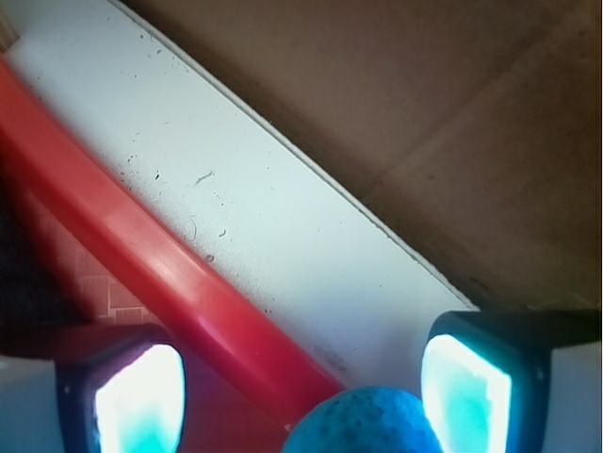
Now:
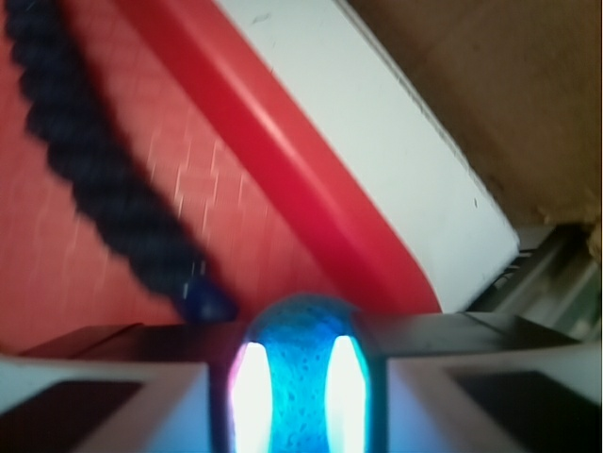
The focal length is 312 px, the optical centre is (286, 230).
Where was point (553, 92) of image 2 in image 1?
[524, 217]
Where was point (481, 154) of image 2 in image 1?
[458, 260]
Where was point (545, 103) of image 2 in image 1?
[516, 226]
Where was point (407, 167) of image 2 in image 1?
[383, 300]
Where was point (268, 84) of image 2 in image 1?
[215, 291]
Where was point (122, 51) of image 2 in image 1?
[60, 253]
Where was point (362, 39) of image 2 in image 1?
[312, 174]
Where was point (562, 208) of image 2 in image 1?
[551, 307]
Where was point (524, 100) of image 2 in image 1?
[492, 222]
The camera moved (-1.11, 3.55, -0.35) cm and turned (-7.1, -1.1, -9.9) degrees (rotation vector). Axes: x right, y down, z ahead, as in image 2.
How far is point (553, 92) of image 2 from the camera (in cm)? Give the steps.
Match in image 1: (524, 217)
Lens distortion: too large to triangulate
Depth by eye ≈ 7.6 cm
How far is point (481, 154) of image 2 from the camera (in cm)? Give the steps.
Match in image 1: (458, 260)
Lens distortion: too large to triangulate
Depth by eye ≈ 11.0 cm
